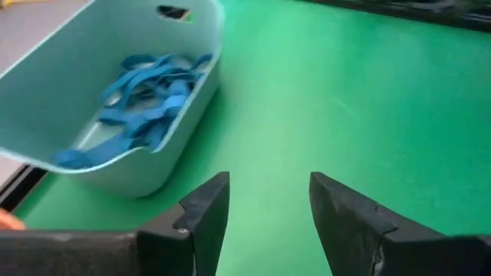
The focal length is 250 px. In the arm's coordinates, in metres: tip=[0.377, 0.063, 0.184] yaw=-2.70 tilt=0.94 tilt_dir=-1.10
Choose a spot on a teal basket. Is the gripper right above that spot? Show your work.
Teal basket: pixel (54, 85)
Where the gripper would land: (264, 257)
Offset right in the image: about -0.262 m
Offset up in the image: about 0.187 m
Image right, in the arm's axes = (cos(yaw), sin(yaw)) = (cos(-2.70), sin(-2.70)) = (-0.904, -0.427)
Image up, in the arm's axes = (-sin(yaw), cos(yaw)) = (0.427, -0.904)
Move = offset right * image right + offset up * image up = -0.262 * (-0.904, -0.427) + 0.187 * (0.427, -0.904) = (0.317, -0.057) m
Target = tip + move = (0.377, 0.063) + (0.317, -0.057) = (0.694, 0.006) m
Length of the move = sqrt(0.317^2 + (-0.057)^2) = 0.322 m
Lined up (within 0.02 m)? 0.322 >= 0.02, so no
